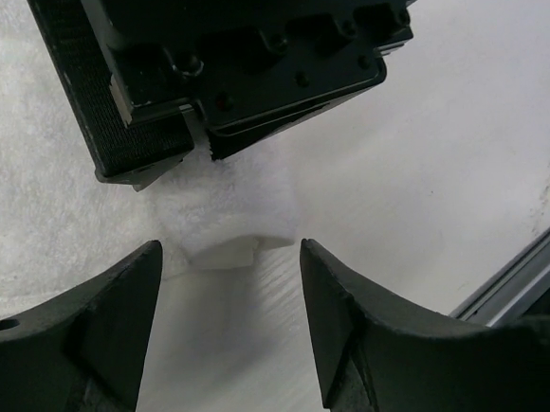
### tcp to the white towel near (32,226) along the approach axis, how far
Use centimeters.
2.0 cm

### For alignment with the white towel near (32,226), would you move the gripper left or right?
left

